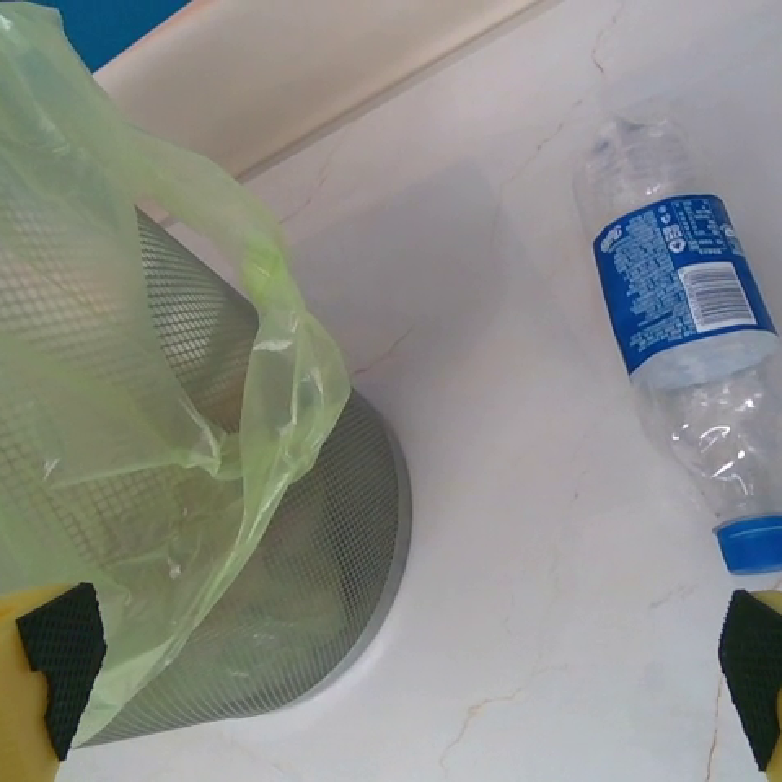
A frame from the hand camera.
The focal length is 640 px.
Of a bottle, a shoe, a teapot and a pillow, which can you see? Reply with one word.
Bottle
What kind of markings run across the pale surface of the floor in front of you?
It has thin, brownish, irregular veins like those in marble.
Where does the blue-labelled bottle seen at <693, 351> sit, left or right, with respect to the gripper? Tell me briefly.
The blue-labelled bottle seen at <693, 351>? right.
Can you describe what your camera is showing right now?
A grey mesh bin with a translucent green bag and a clear plastic bottle are lying on a white, veined floor, with the tips of my gripper visible at the lower edges.
